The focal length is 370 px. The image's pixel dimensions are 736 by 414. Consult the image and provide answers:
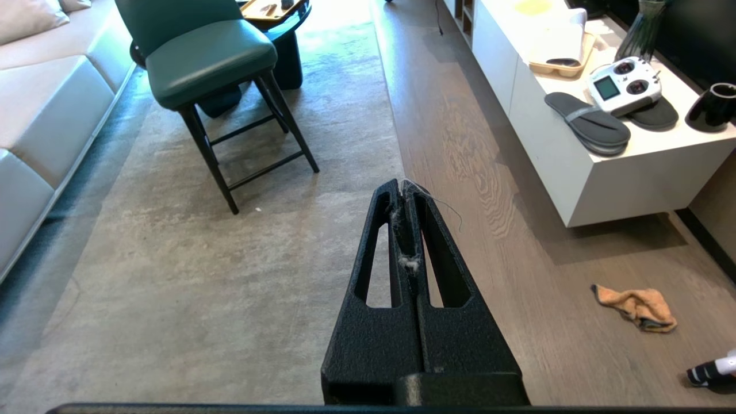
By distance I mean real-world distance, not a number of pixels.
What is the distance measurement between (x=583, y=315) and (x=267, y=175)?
4.517 ft

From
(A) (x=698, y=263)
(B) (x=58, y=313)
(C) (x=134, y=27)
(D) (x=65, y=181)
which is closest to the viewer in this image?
(A) (x=698, y=263)

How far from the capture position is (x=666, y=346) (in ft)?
3.353

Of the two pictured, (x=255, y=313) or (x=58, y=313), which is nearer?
(x=255, y=313)

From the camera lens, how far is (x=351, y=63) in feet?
7.354

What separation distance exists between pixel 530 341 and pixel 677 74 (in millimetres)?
954

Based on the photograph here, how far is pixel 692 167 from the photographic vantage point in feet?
3.311

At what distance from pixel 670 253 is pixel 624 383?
481 millimetres

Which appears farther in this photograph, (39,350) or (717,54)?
(39,350)

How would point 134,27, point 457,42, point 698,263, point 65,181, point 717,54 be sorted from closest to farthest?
point 717,54 → point 698,263 → point 134,27 → point 65,181 → point 457,42

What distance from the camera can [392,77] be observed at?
2.076 m

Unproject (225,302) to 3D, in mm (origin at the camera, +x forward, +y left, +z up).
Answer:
(1346, 513, -317)

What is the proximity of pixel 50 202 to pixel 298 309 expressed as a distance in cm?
136.9

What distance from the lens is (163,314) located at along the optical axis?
1358mm

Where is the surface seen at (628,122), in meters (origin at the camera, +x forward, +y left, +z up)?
(1.018, -0.734, 0.261)

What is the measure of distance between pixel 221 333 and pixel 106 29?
2065 millimetres

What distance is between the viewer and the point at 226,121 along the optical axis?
207.7 centimetres

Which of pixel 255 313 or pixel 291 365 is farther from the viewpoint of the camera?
pixel 255 313

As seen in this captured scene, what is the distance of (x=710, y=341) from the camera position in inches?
39.87

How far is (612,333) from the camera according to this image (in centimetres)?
106.8

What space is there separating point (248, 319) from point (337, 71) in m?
1.558

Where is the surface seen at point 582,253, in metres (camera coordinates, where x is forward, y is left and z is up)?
(1.240, -0.732, -0.127)

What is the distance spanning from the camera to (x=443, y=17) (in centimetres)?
242.5
